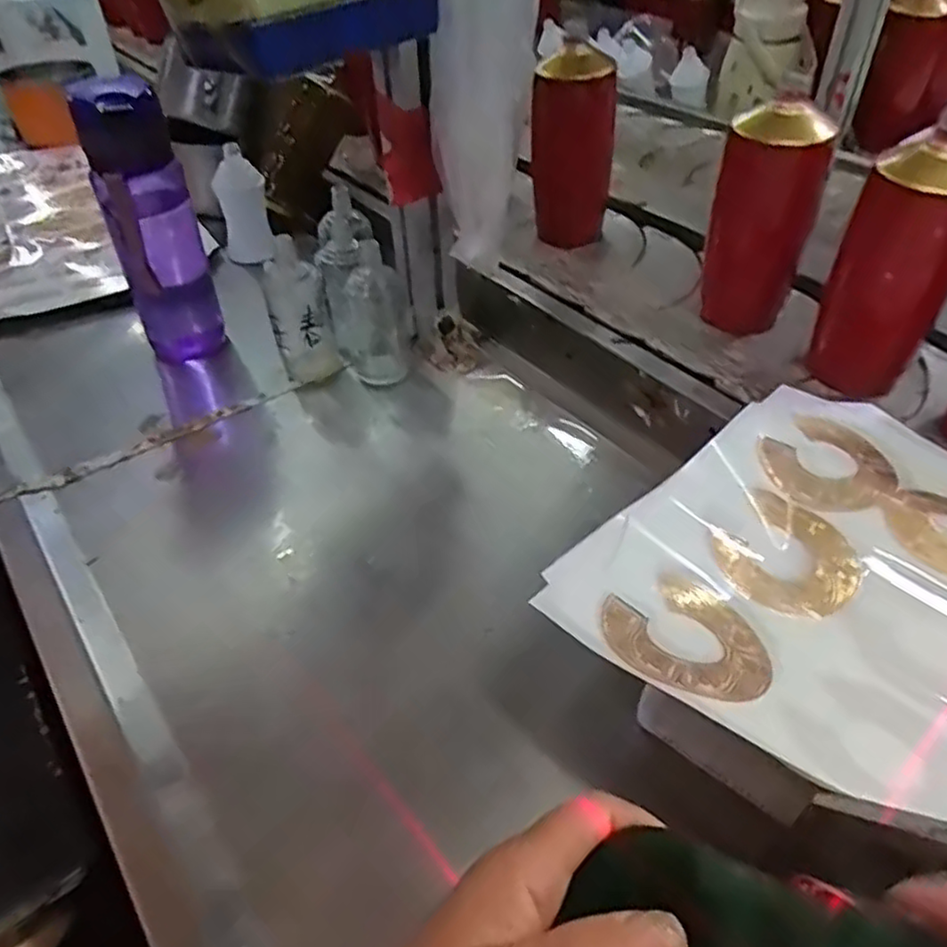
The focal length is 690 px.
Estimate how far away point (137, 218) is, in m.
0.562
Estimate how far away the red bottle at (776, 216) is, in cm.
58.4
